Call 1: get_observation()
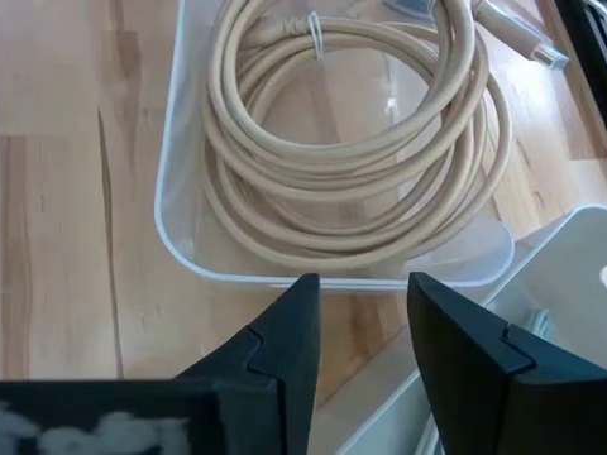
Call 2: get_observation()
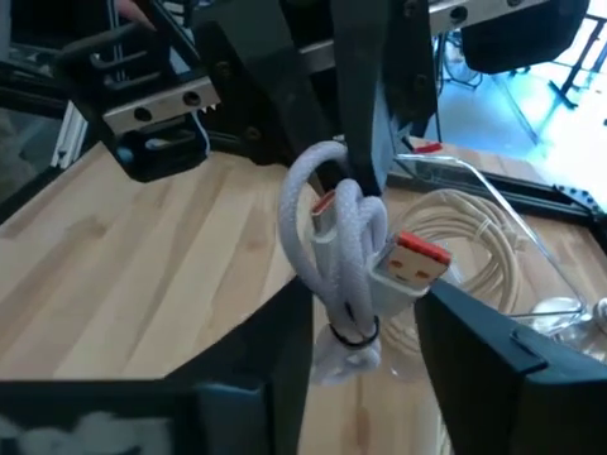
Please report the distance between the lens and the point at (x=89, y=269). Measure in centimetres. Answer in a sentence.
From where the picture was taken, the point at (x=89, y=269) is about 41 centimeters away.
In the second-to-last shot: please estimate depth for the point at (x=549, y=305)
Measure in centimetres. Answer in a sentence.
Looking through the camera, the point at (x=549, y=305) is about 24 centimeters away.
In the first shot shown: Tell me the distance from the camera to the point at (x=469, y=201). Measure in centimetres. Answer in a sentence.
The estimated depth of the point at (x=469, y=201) from the camera is 18 centimeters.
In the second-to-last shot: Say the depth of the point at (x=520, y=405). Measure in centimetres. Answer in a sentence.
Relative to the camera, the point at (x=520, y=405) sits at a depth of 6 centimeters.
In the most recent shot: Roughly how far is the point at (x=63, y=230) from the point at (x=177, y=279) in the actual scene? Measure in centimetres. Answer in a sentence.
The 3D distance between the point at (x=63, y=230) and the point at (x=177, y=279) comes to 14 centimeters.
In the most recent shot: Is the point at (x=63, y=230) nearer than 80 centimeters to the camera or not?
Yep
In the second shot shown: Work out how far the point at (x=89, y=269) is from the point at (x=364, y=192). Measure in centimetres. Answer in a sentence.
The actual distance between the point at (x=89, y=269) and the point at (x=364, y=192) is close to 39 centimeters.
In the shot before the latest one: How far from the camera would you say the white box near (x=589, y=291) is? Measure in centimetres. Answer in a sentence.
The distance from the camera to the white box near (x=589, y=291) comes out to 21 centimeters.
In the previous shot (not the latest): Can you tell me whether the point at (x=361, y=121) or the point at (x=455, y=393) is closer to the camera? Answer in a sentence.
Depth-wise, of the point at (x=361, y=121) and the point at (x=455, y=393), the nearer is the point at (x=455, y=393).
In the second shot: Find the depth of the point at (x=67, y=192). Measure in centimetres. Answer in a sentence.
The depth of the point at (x=67, y=192) is 49 centimeters.
